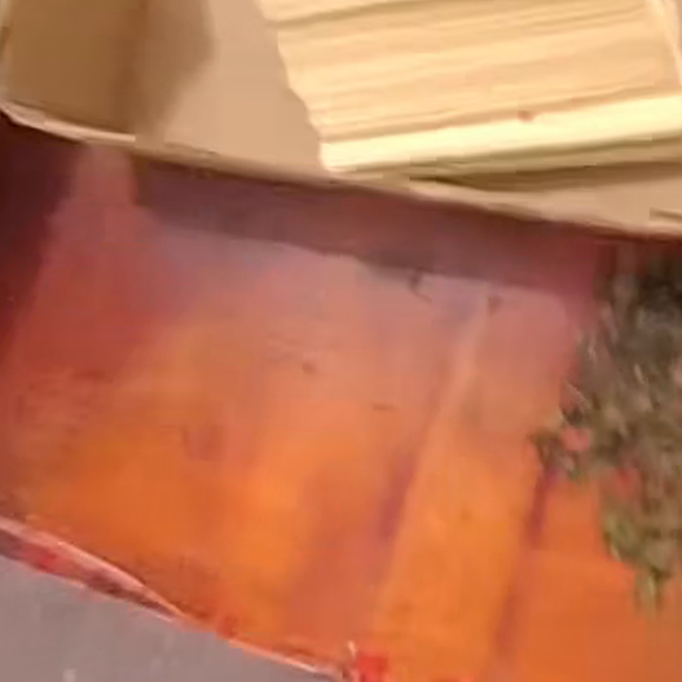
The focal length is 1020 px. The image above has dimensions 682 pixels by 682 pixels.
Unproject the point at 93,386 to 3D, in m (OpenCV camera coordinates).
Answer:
(-0.085, 0.014, 0.371)

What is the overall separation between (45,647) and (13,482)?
0.97 metres

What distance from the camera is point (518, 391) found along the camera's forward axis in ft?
1.11

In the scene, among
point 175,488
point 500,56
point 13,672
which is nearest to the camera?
point 500,56

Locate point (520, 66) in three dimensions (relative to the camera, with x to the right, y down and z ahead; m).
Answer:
(0.054, -0.083, 0.296)

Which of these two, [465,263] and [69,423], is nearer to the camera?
[465,263]

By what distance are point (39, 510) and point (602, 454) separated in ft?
0.64

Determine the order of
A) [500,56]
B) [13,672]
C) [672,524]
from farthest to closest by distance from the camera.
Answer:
[13,672], [672,524], [500,56]

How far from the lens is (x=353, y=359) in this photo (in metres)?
0.35

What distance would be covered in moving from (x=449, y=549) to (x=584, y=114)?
0.494 feet

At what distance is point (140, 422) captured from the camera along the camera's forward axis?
0.37 metres

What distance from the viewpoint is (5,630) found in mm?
1283

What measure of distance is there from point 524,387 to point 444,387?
0.03m

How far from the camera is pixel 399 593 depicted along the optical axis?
0.35m

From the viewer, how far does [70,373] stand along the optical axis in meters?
0.37

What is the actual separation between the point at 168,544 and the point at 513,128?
0.18 metres

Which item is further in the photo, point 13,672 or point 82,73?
point 13,672

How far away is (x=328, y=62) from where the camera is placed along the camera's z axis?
1.002ft

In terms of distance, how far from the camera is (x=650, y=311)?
324 millimetres

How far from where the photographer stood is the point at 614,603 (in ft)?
1.09

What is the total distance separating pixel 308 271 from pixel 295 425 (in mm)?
52

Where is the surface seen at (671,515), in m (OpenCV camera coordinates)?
(0.106, 0.056, 0.328)
